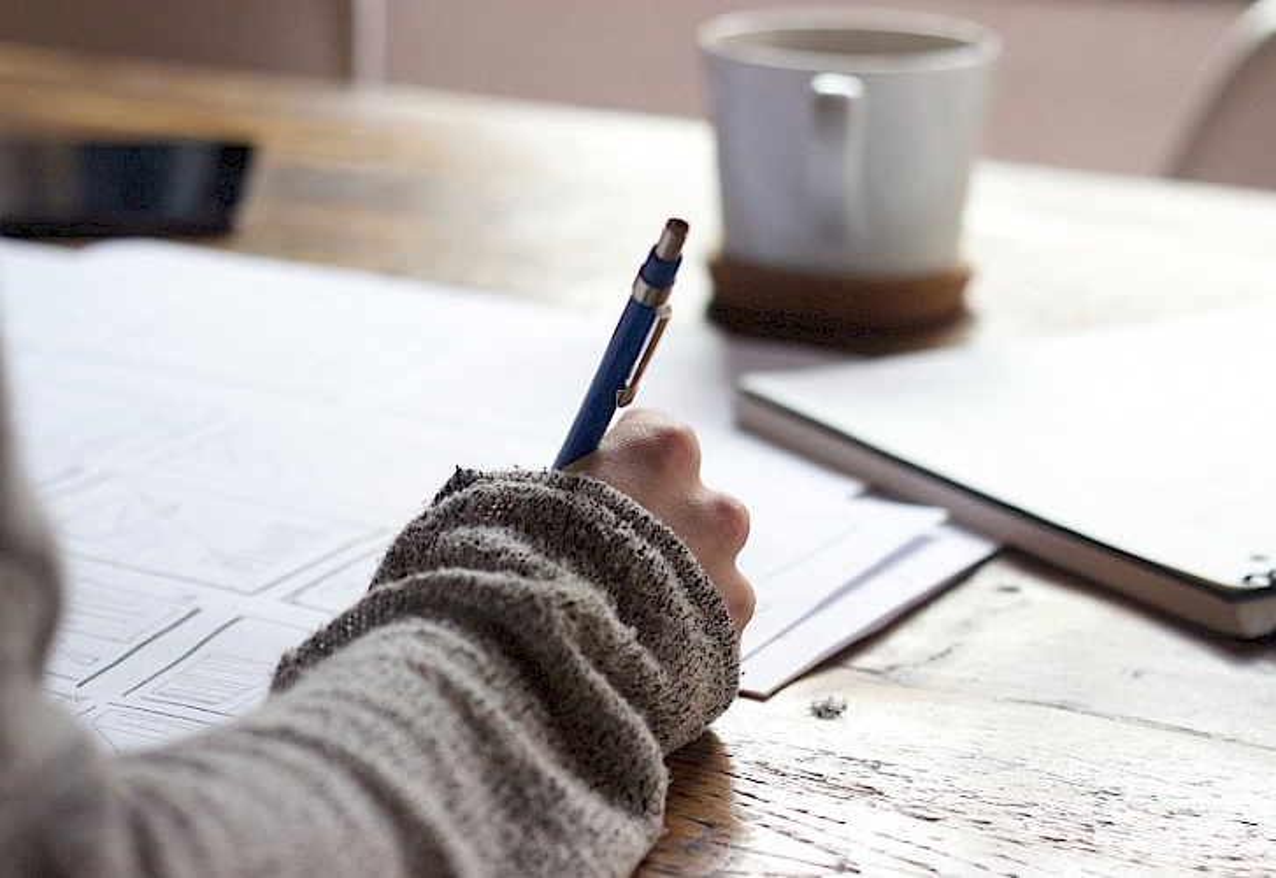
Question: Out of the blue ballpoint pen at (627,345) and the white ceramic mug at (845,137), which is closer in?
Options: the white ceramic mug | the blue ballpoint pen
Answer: the blue ballpoint pen

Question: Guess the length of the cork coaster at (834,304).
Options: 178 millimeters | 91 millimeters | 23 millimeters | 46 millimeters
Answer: 91 millimeters

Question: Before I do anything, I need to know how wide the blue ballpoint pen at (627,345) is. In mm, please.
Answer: 10 millimeters

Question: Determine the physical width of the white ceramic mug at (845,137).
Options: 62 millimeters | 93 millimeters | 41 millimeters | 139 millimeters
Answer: 93 millimeters

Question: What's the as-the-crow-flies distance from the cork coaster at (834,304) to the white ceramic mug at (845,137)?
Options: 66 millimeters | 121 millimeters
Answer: 66 millimeters

